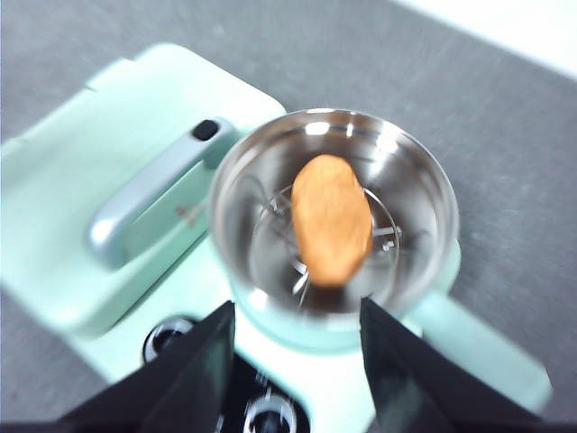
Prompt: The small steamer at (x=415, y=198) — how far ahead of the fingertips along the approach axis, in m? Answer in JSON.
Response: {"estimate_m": 0.150}

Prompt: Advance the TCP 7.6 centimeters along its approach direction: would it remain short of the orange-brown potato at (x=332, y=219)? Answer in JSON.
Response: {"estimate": true}

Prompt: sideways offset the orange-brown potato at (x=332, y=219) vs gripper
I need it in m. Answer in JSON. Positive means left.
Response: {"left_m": -0.022}

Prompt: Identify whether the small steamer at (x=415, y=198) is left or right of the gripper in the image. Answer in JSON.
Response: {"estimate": "right"}

